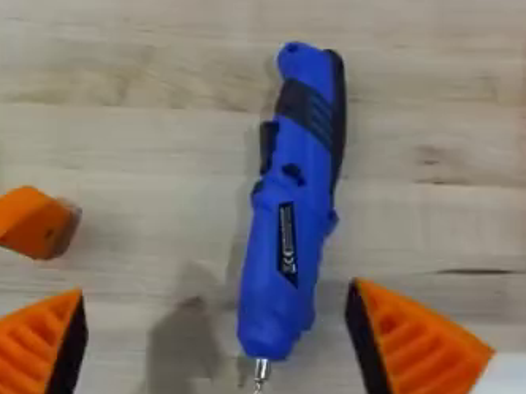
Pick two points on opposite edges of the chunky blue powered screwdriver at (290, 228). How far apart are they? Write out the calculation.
Actual size ≈ 19.9 cm
Endpoints: (275, 360), (313, 47)
Apparent size = sqrt((313 - 275)^2 + (360 - 47)^2) = 315 px
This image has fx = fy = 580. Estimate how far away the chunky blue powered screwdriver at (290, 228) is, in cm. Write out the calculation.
Depth = focal length * actual size / apparent size = 580 * 19.9 / 315 = 36.6 cm
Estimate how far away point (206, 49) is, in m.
0.410
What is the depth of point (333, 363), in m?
0.384
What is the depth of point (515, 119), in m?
0.397
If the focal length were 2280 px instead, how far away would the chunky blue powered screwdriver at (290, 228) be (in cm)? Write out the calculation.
Depth = focal length * actual size / apparent size = 2280 * 19.9 / 315 = 144.0 cm
